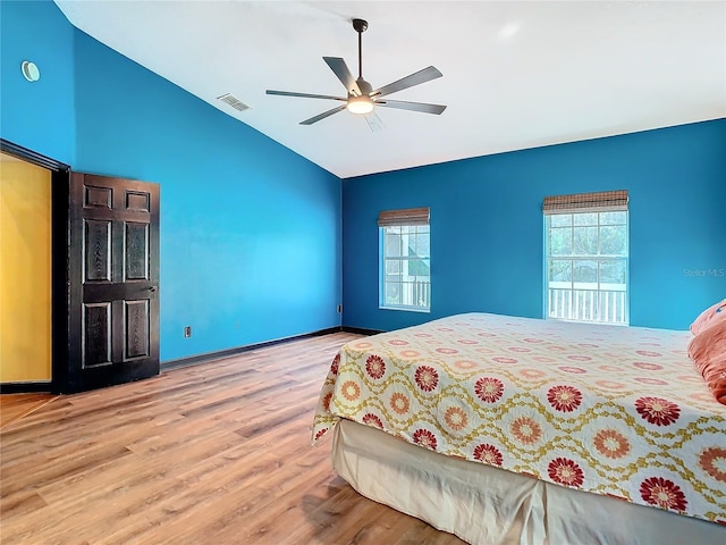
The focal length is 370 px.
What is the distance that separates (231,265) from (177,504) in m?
3.34

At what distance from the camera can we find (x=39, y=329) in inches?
140

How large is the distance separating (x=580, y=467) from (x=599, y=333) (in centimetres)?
146

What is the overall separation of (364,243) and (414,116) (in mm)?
2528

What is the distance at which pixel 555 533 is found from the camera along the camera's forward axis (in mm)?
1366

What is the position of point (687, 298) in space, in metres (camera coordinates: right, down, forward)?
(3.40, 0.27, 3.88)

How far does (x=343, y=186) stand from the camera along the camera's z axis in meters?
6.64

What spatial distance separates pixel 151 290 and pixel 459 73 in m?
3.74

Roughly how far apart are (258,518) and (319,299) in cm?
449

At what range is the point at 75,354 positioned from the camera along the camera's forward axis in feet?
11.2

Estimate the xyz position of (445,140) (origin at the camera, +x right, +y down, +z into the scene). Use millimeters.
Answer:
(1058, -1701, 4766)

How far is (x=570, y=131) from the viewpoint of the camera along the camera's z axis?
13.8ft

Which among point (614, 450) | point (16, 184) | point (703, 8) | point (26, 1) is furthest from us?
point (16, 184)

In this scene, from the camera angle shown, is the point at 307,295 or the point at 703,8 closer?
the point at 703,8

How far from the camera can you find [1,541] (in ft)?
5.20

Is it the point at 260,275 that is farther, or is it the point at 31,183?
the point at 260,275

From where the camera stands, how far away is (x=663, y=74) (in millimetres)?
3078

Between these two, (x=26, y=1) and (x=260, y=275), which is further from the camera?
(x=260, y=275)

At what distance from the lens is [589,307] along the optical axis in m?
4.53

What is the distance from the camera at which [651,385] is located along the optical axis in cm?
140

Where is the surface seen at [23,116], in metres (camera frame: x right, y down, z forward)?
(-2.62, -1.20, 2.86)

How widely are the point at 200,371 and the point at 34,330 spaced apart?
1.55m

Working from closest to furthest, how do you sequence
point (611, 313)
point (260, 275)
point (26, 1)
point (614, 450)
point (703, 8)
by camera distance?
point (614, 450) < point (703, 8) < point (26, 1) < point (611, 313) < point (260, 275)
